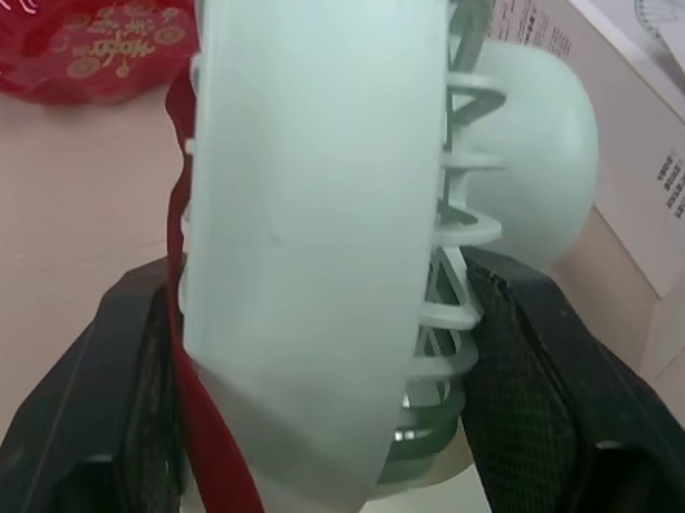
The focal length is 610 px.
The spot at (413,59) lies at roughly 62 mm from the camera.
The estimated depth of the spot at (221,297) from the camera is 62 mm.
distance from the spot at (221,297) to the spot at (577,510) is roughly 42 mm
As the crow flies, the spot at (54,56) to the spot at (413,59) is 469 mm.
